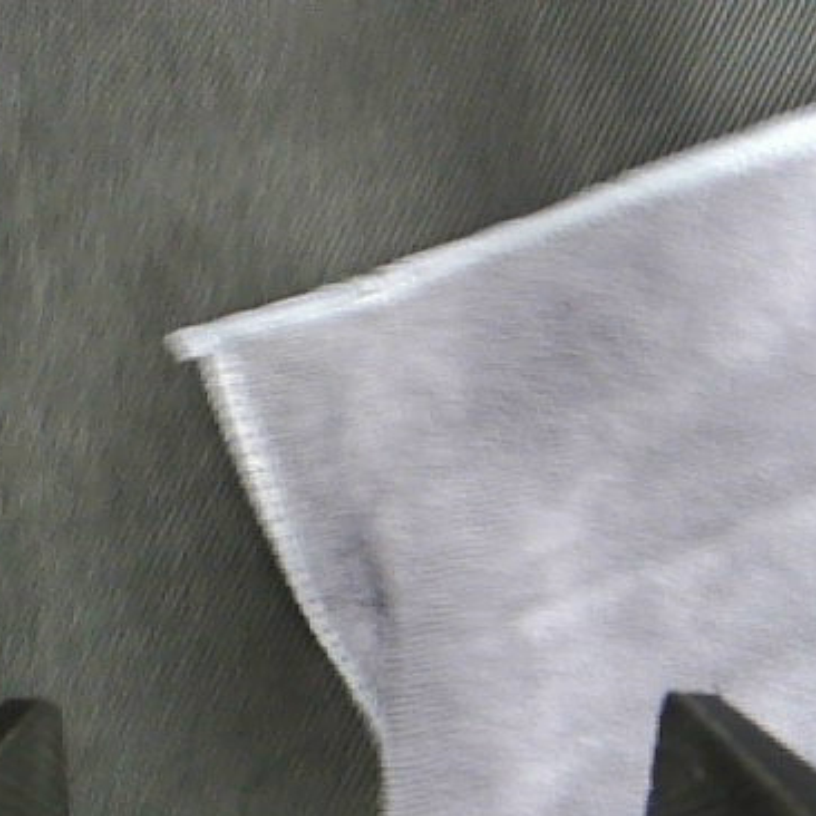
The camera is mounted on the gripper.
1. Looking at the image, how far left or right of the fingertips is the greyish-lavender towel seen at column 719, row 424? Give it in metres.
About 0.074 metres to the right.
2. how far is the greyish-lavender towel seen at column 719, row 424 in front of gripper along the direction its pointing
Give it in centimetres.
I'd say 10.7 centimetres.
